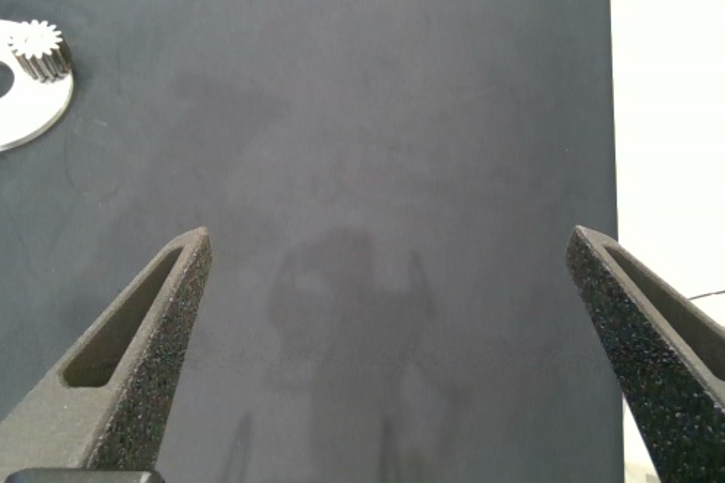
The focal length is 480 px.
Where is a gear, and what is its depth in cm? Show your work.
Location: (38, 46)
Endpoints: (20, 60), (61, 39)
Size in the image = √((61 − 20)² + (60 − 39)²) = 46 px
Real size ≈ 3.8 cm
Distance = focal length × real size / size in the image = 480 × 3.8 / 46 = 39.7 cm
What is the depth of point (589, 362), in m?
0.383
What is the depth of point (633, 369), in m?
0.096
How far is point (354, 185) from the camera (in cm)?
41.7
